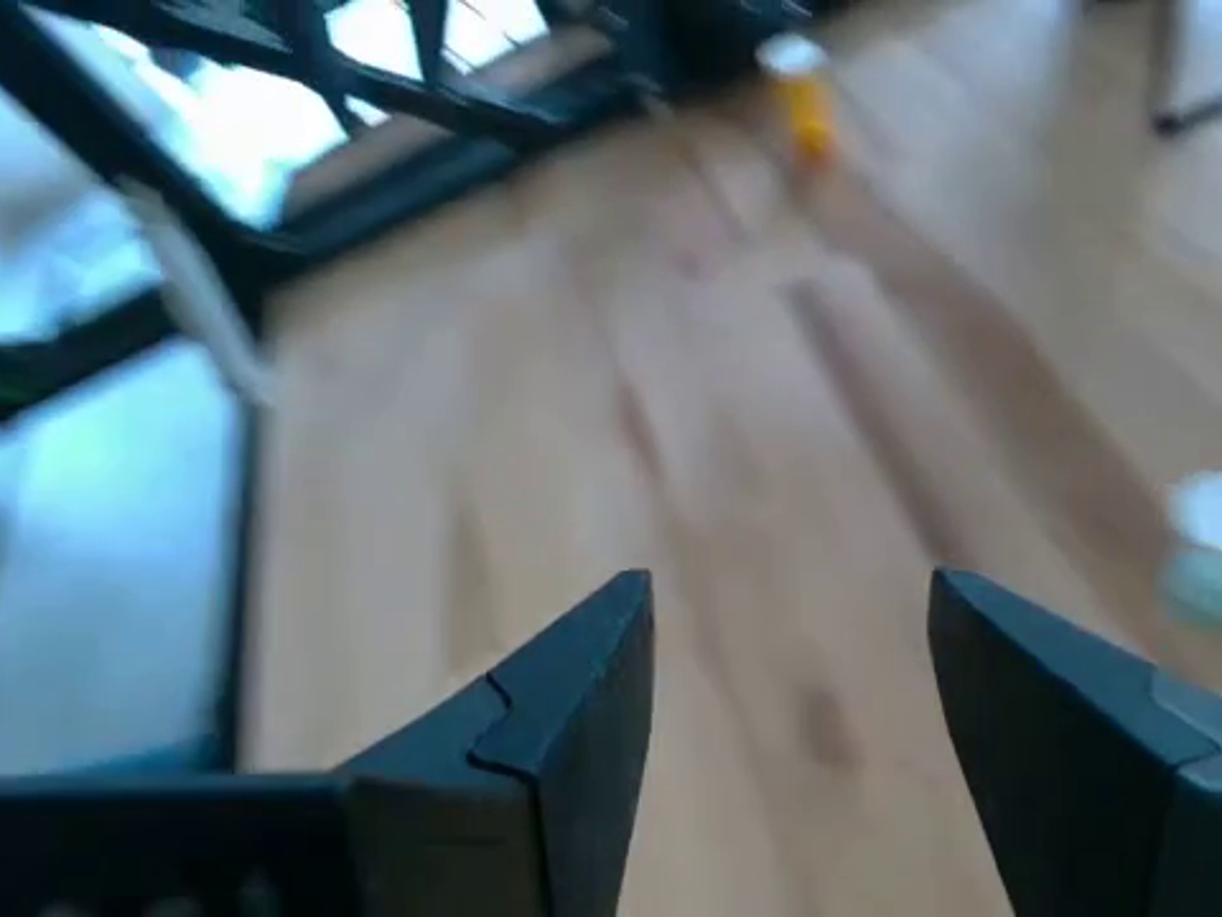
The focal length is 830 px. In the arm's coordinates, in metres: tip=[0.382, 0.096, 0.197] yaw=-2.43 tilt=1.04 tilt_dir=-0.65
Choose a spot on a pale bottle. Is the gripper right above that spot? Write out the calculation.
Pale bottle: at (1220, 546)
Going straight down, the gripper lands at: (973, 879)
Error right in the image ≈ 0.090 m
Error up in the image ≈ 0.072 m
Image right, in the arm's axes = (cos(yaw), sin(yaw)) = (cos(-2.43), sin(-2.43)) = (-0.757, -0.653)
Image up, in the arm's axes = (-sin(yaw), cos(yaw)) = (0.653, -0.757)
Move = error right × image right + error up × image up = 0.090 × (-0.757, -0.653) + 0.072 × (0.653, -0.757) = (-0.021, -0.113) m
Goal = tip + move = (0.382, 0.096) + (-0.021, -0.113) = (0.361, -0.017) m
Length of the move = √((-0.021)² + (-0.113)²) = 0.115 m
Lined up (within 0.02 m)? 0.115 ≥ 0.02, so no
